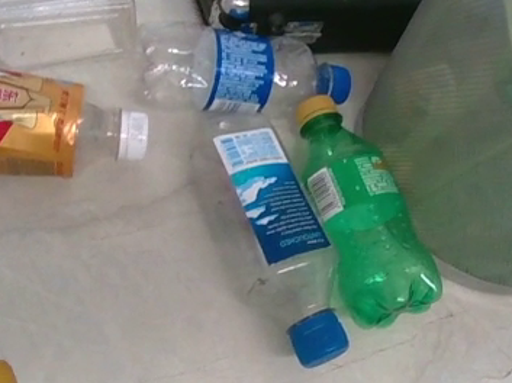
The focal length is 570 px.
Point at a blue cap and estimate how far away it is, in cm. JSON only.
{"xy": [318, 337], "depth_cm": 31.2}
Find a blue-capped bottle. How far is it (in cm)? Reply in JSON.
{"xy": [202, 68], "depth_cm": 37.2}
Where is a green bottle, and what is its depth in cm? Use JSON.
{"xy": [386, 272], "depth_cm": 33.6}
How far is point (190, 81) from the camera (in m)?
0.374
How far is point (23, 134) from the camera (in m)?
0.304
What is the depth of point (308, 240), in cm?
32.5
